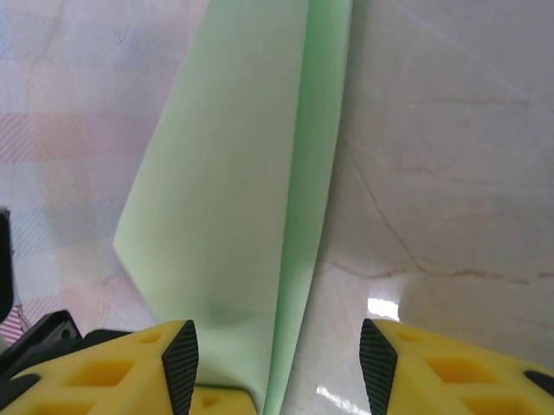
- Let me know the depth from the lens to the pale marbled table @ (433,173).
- 3.3 inches.
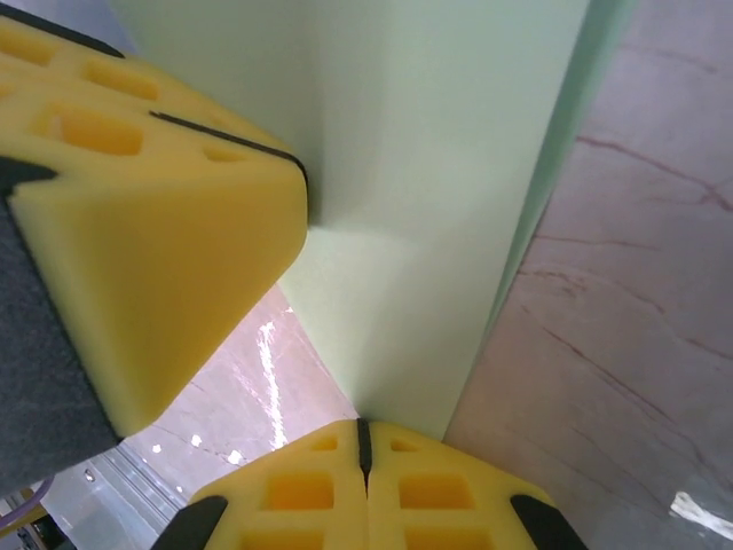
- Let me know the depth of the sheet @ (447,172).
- 2.3 inches.
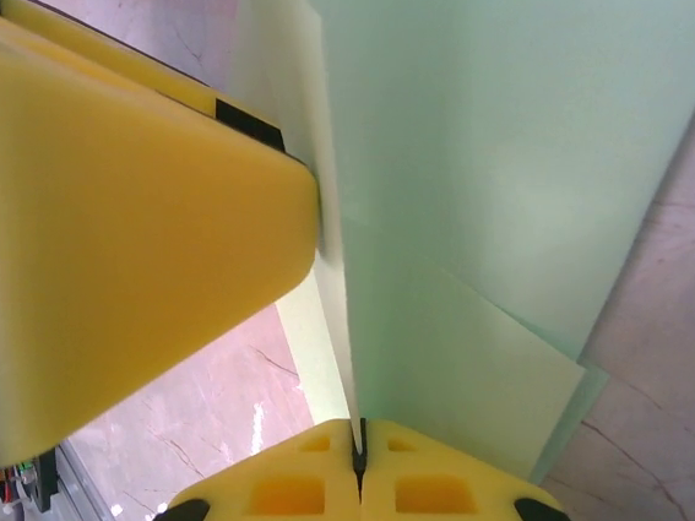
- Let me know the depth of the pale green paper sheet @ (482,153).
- 2.9 inches.
